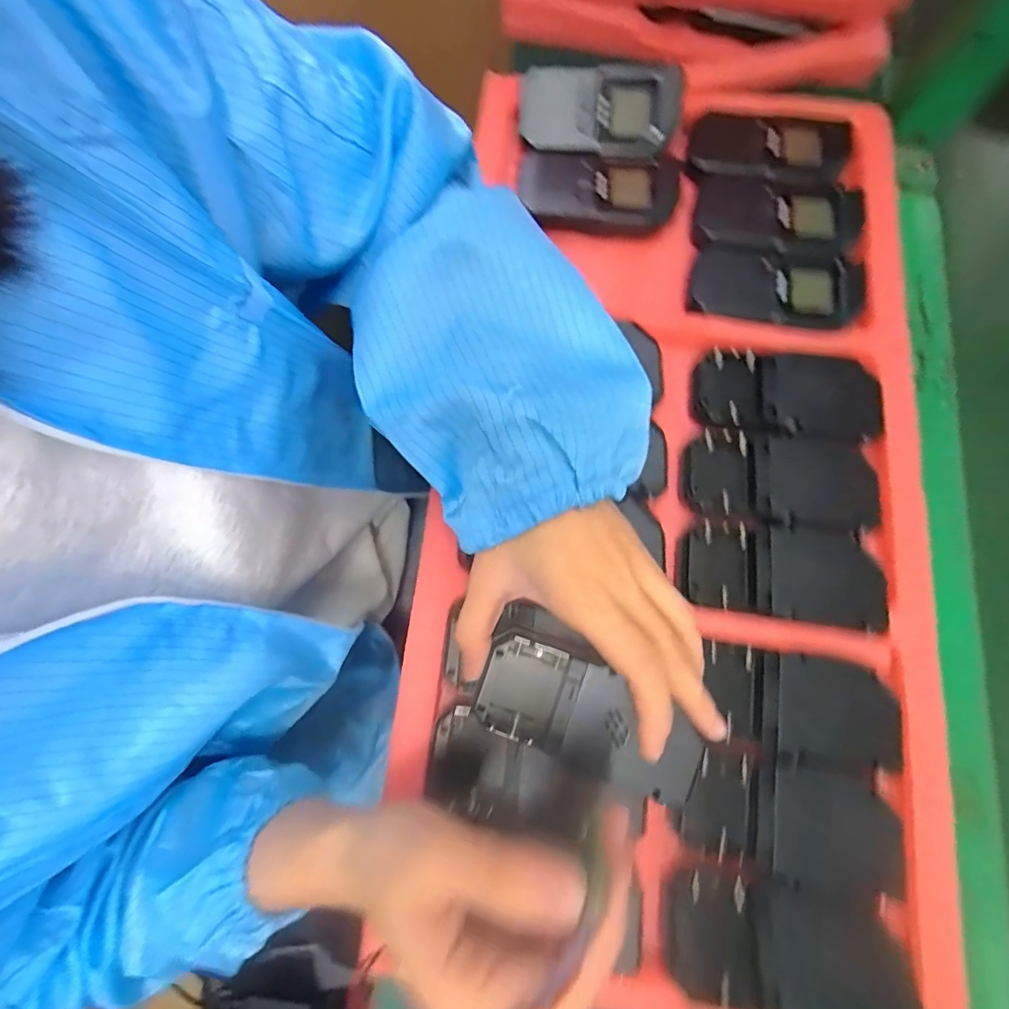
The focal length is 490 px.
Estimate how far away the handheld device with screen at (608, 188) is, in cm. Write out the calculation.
Endpoints: (516, 190), (678, 198)
True span ≈ 11.9 cm
Span in pixels = √((678 − 516)² + (198 − 190)²) = 162 px
Depth = focal length × true span ÷ span in pixels = 490 × 11.9 ÷ 162 = 36.0 cm
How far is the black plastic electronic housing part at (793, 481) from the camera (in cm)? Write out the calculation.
Endpoints: (680, 469), (879, 491)
True span ≈ 12.6 cm
Span in pixels = √((879 − 680)² + (491 − 469)²) = 200 px
Depth = focal length × true span ÷ span in pixels = 490 × 12.6 ÷ 200 = 30.9 cm
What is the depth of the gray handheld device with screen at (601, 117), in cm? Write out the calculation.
Endpoints: (518, 107), (681, 114)
True span ≈ 11.6 cm
Span in pixels = √((681 − 518)² + (114 − 107)²) = 163 px
Depth = focal length × true span ÷ span in pixels = 490 × 11.6 ÷ 163 = 34.9 cm
